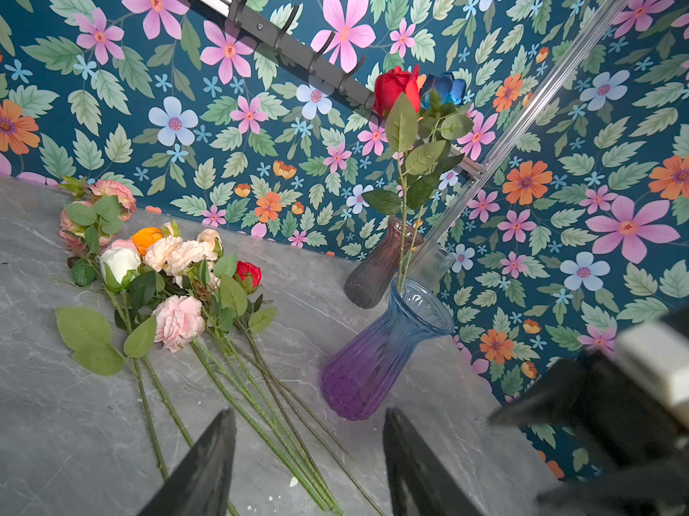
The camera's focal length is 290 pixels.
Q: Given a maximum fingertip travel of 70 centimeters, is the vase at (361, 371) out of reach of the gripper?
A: No
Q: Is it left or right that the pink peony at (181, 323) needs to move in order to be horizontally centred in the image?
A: Right
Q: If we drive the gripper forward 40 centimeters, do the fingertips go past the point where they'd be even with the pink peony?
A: Yes
